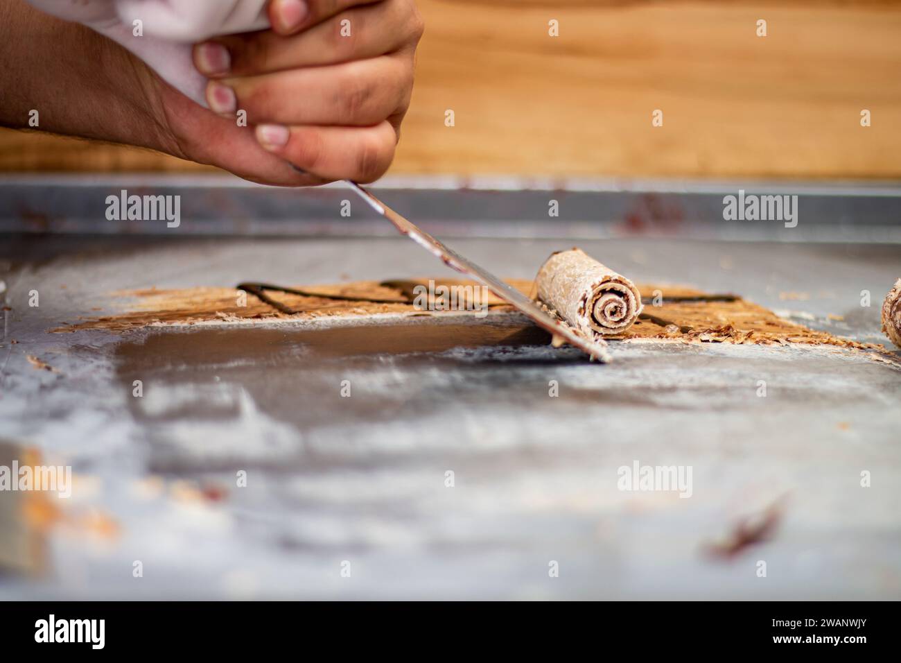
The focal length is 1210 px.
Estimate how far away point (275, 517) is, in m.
0.328
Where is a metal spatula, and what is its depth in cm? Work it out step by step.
Pixel: (487, 279)
Endpoints: (345, 180), (606, 360)
Size in the image = √((606 - 345)² + (360 - 180)²) = 317 px
Real size ≈ 11.0 cm
Depth = focal length × real size / size in the image = 1210 × 11.0 / 317 = 42.0 cm
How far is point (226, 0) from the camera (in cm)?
37.5
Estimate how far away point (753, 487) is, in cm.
34.5
